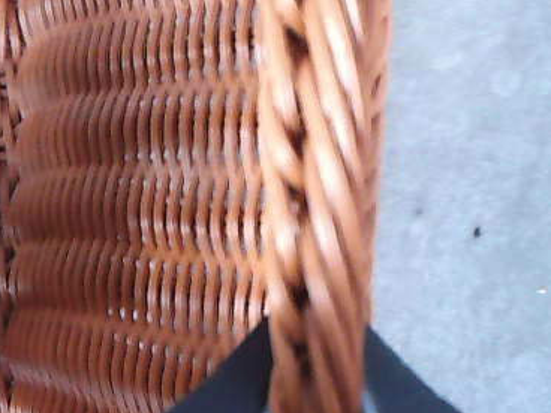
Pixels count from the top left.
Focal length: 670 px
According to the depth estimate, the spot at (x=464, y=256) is 252 millimeters from the camera.
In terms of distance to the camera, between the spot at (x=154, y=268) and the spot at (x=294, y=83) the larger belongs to the spot at (x=154, y=268).
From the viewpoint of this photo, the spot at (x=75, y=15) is 238 millimeters away.
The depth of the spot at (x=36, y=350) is 245 millimeters.
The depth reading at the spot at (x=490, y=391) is 242 millimeters.
